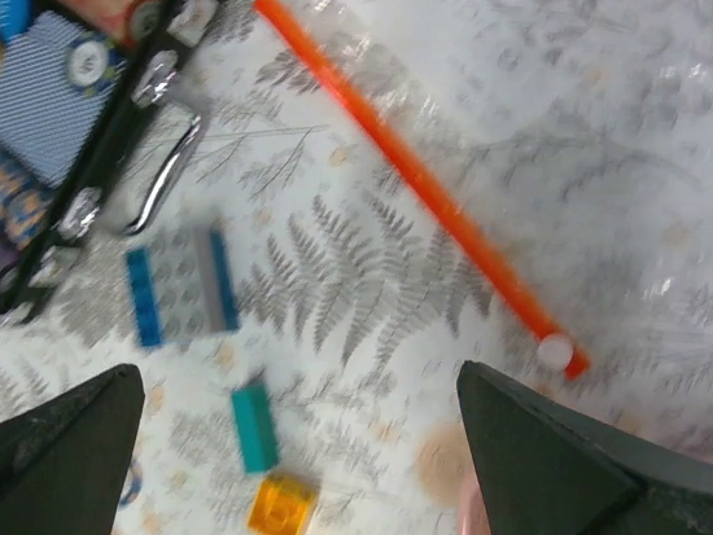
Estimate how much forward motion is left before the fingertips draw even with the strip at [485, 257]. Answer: 12.6 cm
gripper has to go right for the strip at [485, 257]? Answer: yes
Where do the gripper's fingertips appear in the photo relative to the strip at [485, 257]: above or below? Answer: below
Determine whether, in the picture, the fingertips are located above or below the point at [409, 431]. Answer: above
